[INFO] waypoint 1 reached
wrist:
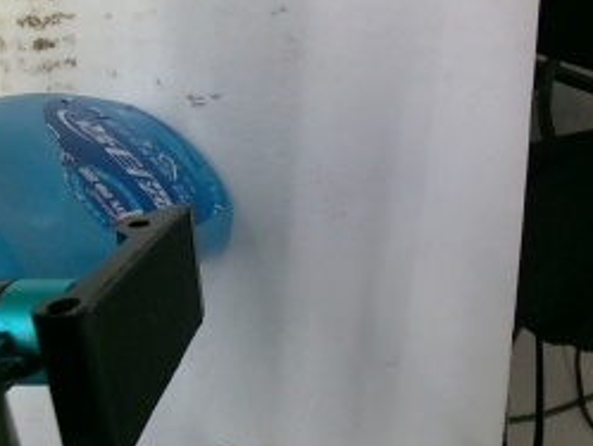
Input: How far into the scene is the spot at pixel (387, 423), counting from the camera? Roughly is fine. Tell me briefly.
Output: Approximately 271 mm.
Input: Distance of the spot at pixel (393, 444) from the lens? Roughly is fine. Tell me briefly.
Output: Maybe 272 mm.
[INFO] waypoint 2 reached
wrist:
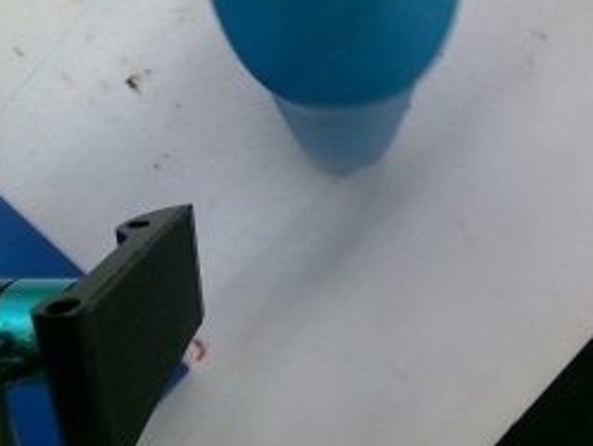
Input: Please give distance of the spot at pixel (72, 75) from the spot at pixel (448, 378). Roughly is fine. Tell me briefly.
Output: Estimated: 240 mm.
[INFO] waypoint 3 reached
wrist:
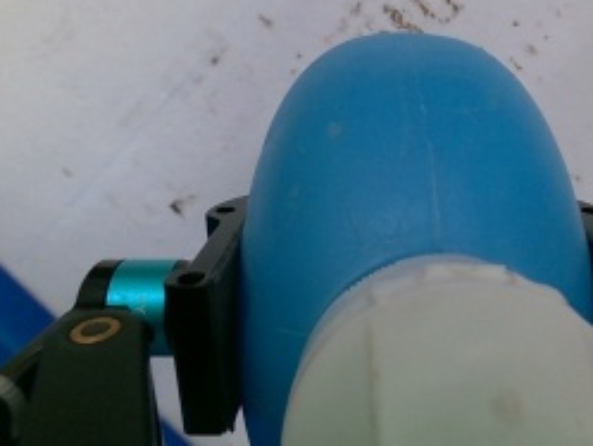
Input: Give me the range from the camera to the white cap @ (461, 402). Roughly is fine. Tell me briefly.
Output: Depth: 51 mm.
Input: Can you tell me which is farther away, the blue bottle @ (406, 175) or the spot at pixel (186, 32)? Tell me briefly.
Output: The farther one is the spot at pixel (186, 32).
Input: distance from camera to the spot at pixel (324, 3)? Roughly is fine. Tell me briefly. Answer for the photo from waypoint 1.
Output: It's about 244 mm away.
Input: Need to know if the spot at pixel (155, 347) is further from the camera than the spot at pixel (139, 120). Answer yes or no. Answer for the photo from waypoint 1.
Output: No
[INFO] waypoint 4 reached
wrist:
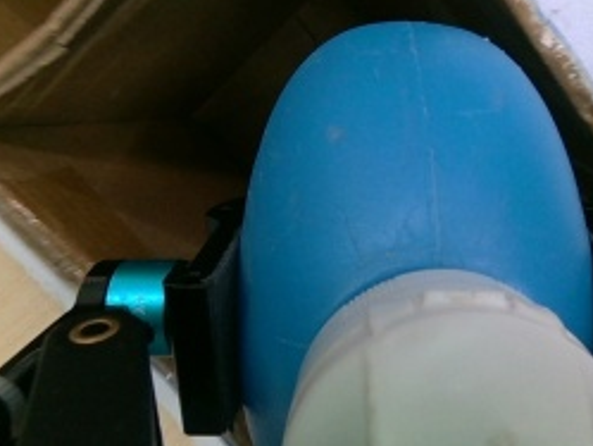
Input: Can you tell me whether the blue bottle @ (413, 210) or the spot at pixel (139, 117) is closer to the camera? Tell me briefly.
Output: the blue bottle @ (413, 210)
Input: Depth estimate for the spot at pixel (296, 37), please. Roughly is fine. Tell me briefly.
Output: About 248 mm.
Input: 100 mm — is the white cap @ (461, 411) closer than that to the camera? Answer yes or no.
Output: Yes
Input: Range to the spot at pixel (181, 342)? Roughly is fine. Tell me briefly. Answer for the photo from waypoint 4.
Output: Looks like 82 mm.
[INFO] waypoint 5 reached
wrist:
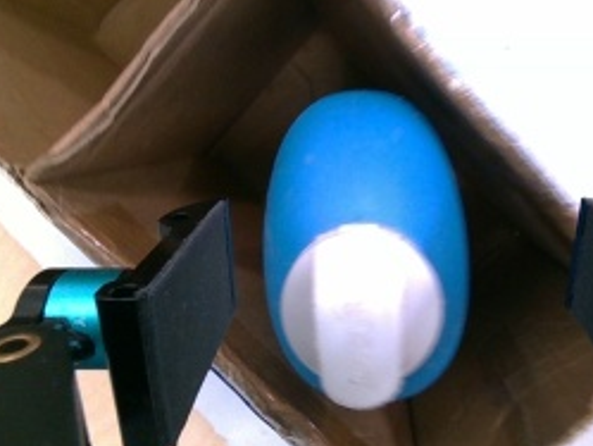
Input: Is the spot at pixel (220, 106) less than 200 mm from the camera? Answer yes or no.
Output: No
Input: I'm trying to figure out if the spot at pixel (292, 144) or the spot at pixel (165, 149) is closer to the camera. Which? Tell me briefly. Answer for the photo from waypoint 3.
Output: The spot at pixel (292, 144).
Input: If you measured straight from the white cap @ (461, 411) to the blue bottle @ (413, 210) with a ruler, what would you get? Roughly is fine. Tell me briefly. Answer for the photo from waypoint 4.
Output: Straight line: 33 mm.
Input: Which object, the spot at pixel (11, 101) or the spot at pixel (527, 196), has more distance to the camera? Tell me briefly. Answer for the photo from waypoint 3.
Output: The spot at pixel (11, 101) is the farther one.
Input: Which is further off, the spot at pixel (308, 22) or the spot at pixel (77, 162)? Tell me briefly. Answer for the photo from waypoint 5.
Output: The spot at pixel (308, 22) is the more distant one.
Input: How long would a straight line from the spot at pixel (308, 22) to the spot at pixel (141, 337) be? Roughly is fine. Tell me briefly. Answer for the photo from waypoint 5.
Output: ~218 mm
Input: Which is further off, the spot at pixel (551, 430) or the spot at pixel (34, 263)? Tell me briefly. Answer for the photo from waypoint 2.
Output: It would be the spot at pixel (551, 430).
